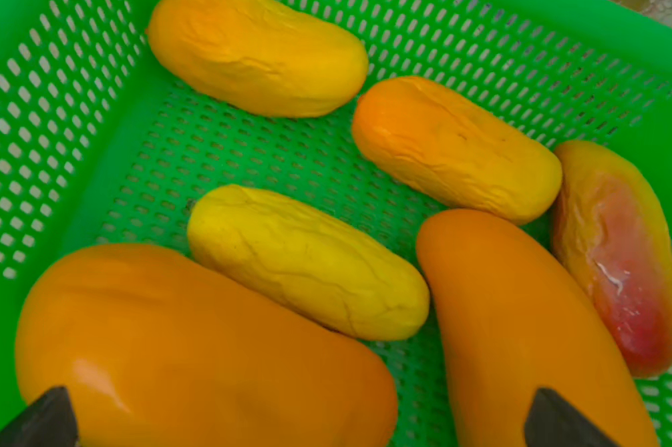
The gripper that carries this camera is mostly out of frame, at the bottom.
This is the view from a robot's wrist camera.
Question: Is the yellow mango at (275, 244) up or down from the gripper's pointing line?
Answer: Down.

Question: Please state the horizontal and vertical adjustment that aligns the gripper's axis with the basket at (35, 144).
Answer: Left by 115 mm, then up by 12 mm.

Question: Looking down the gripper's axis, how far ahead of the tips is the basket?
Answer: 107 mm.

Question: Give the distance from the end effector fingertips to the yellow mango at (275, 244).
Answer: 99 mm.

